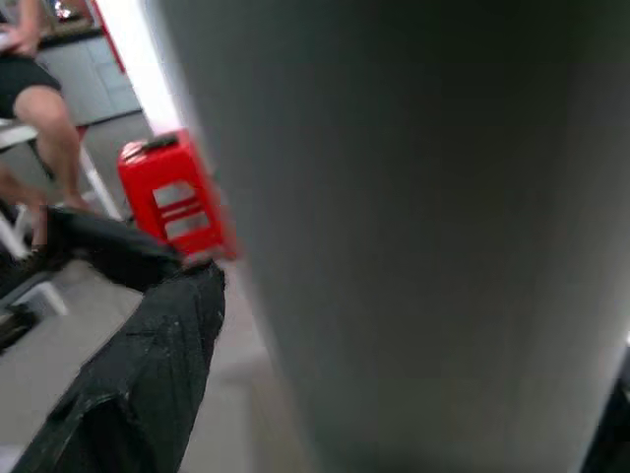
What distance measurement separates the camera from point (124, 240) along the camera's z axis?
0.145 metres

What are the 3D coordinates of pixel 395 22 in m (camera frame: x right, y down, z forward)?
(0.007, -0.019, 0.035)

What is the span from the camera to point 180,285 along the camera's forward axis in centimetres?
8.9

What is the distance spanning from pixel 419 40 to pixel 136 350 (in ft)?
0.211

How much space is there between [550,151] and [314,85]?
24mm

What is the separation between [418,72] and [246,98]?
1.9 cm

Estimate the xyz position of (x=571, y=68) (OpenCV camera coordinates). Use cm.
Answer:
(2.4, -1.5, 3.6)

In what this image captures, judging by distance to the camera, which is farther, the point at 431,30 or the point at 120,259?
the point at 120,259

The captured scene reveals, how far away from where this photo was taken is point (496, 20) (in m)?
0.034

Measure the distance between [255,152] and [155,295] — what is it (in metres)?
0.054

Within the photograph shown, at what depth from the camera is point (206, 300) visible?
8.8 centimetres

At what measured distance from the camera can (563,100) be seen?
3.7 centimetres

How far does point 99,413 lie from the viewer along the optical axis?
2.32 inches

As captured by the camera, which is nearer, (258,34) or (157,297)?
(258,34)

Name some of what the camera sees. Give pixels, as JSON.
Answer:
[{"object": "seated person", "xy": [30, 89]}, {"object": "red stool", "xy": [172, 192]}]

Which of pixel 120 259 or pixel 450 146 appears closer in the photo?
pixel 450 146

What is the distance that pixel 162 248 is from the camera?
0.456 feet

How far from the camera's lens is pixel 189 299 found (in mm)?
83
